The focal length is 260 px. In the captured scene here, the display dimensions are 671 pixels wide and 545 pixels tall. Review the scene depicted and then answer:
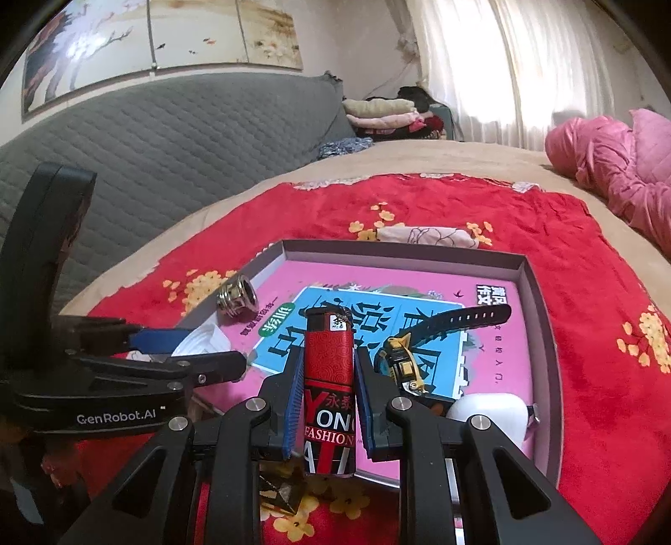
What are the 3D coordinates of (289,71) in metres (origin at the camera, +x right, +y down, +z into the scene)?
(-0.285, -1.488, 1.305)

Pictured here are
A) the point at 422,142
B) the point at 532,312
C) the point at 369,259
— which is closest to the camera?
the point at 532,312

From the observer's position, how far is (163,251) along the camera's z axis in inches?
20.00

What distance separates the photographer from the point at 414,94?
75.28 inches

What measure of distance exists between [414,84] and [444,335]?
2.828 meters

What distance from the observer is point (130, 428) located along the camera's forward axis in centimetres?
6.5

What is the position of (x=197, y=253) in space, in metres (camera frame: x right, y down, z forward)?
(-0.237, -0.060, 0.417)

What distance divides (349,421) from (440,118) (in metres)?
2.643

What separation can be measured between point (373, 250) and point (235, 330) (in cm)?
17.1

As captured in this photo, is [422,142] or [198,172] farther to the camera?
[422,142]

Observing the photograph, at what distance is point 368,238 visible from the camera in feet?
1.134

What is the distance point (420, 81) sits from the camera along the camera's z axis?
187.0 centimetres

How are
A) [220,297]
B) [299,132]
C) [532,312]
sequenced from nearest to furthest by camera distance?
[532,312]
[220,297]
[299,132]

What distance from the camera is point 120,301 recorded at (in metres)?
0.323

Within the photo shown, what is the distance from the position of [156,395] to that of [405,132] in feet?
6.275

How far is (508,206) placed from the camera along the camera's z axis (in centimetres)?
37.9

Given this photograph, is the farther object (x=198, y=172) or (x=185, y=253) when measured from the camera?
(x=198, y=172)

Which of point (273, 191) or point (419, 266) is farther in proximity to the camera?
point (273, 191)

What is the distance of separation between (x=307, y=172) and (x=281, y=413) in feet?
3.076

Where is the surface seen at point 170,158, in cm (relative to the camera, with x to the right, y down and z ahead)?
(-51.7, -41.8, 64.3)

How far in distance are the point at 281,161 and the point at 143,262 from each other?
2.671 ft

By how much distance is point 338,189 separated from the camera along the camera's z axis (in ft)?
1.884

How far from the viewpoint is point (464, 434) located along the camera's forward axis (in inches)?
2.44
